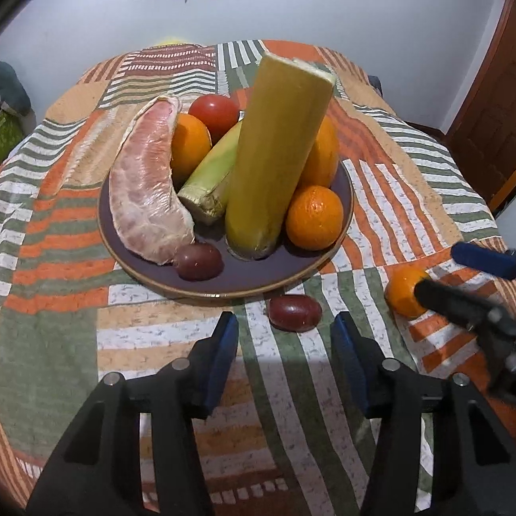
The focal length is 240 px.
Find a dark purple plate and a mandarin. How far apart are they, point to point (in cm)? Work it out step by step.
Dark purple plate: pixel (241, 278), depth ≈ 13.2 cm
Mandarin: pixel (314, 221), depth ≈ 12.9 cm
Difference across the image ≈ 5.0 cm
Depth difference = 13.2 - 12.9 = 0.3 cm
Distance = √(difference across the image² + depth difference²) = √(5.0² + 0.3²) = 5.0 cm
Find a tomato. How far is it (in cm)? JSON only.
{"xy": [217, 112], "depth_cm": 17.0}
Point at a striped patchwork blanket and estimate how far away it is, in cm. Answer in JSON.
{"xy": [287, 420], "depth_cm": 9.8}
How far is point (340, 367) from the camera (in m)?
0.118
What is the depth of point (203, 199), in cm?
12.5
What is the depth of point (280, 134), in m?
0.093
